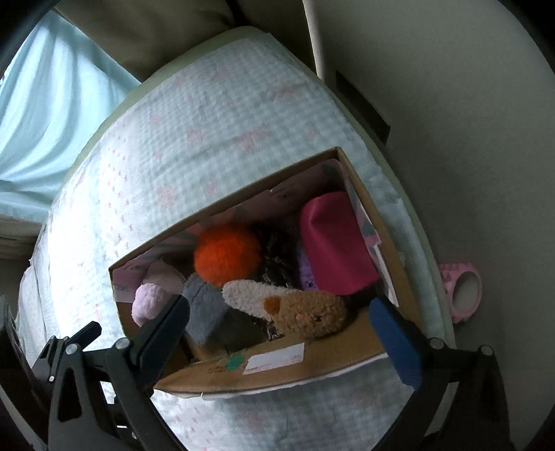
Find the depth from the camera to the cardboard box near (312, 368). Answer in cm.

15.0 cm

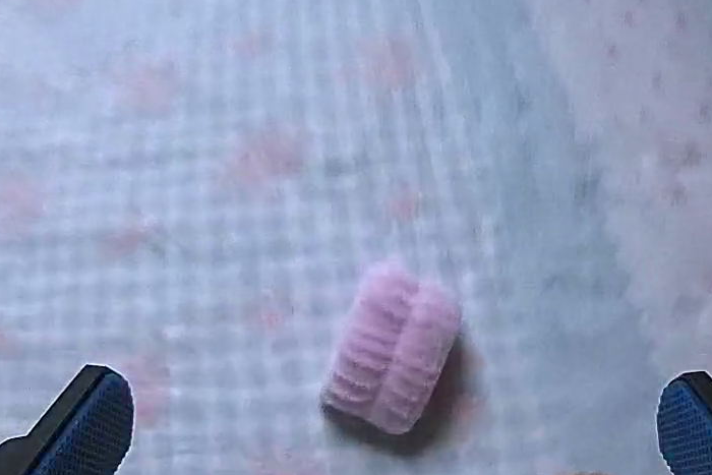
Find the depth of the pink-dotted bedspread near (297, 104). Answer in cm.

40.3 cm

